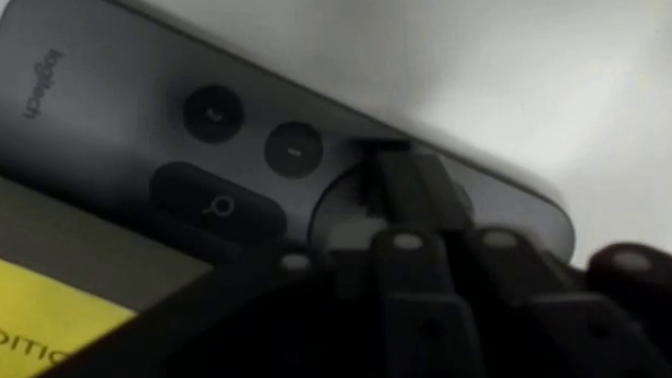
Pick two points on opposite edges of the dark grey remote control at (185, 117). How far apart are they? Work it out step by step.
True size: about 4.5 cm
Opposite edges: (133, 226), (218, 50)
Size in pixels = sqrt((218 - 133)^2 + (226 - 50)^2) = 195 px
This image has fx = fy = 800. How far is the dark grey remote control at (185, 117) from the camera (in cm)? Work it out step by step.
Depth = focal length * true size / size in pixels = 800 * 4.5 / 195 = 18.5 cm
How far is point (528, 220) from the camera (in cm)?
18.6
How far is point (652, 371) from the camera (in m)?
0.090
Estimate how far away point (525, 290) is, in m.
0.112
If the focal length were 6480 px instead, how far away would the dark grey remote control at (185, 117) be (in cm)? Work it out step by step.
Depth = focal length * true size / size in pixels = 6480 * 4.5 / 195 = 149.5 cm
